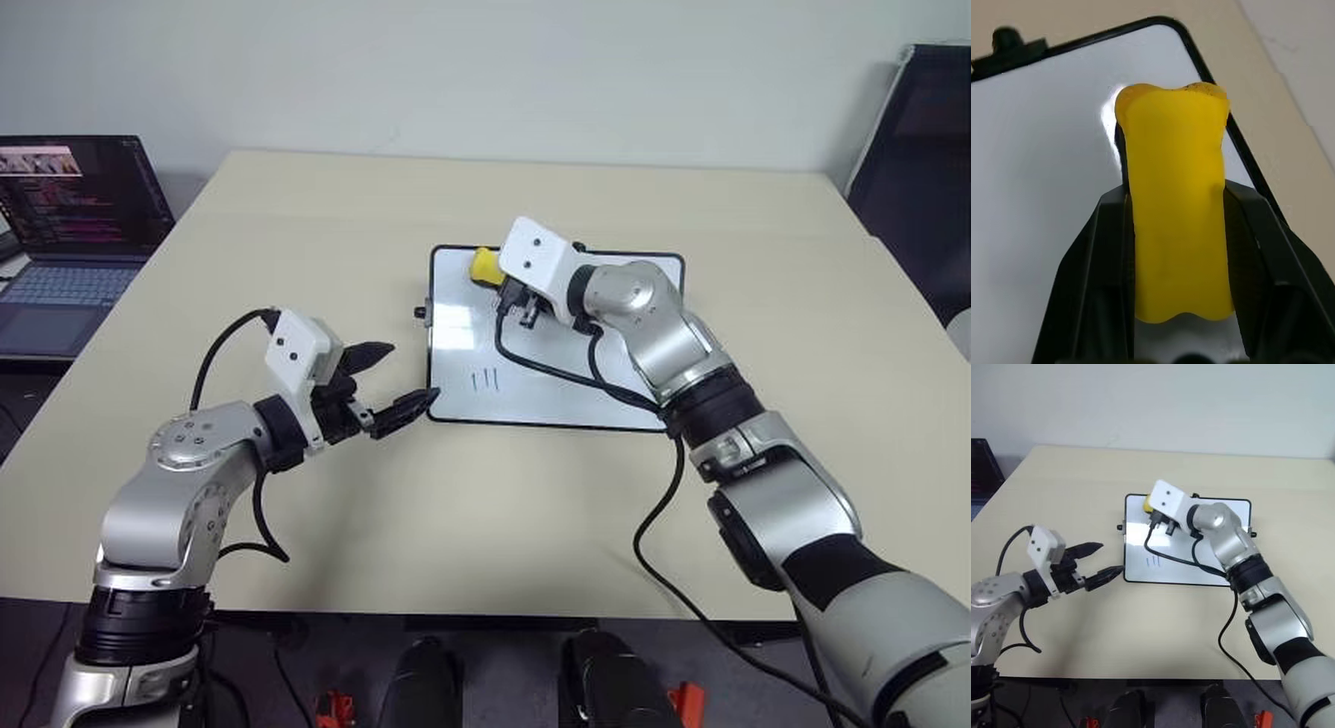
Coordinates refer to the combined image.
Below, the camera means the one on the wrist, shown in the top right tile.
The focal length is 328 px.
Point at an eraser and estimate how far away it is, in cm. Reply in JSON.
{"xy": [1176, 206], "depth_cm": 8.7}
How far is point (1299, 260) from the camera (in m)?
0.07
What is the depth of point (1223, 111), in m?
0.10
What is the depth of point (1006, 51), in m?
0.14
